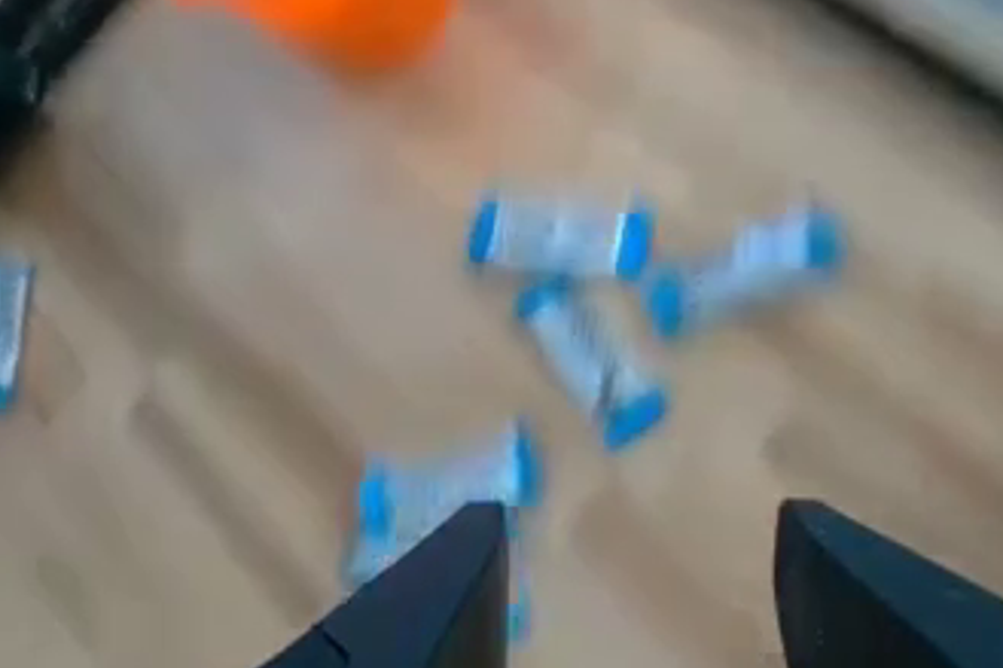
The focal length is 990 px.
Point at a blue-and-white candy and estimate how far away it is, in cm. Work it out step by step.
Location: (781, 254)
Edge pixels: (648, 305), (840, 234)
Span in the image = sqrt((840 - 648)^2 + (305 - 234)^2) = 205 px
Actual span: about 9.7 cm
Depth = focal length * actual span / span in the image = 990 * 9.7 / 205 = 46.8 cm
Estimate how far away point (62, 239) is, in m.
0.629
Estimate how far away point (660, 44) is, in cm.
52.8
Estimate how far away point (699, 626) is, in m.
0.453
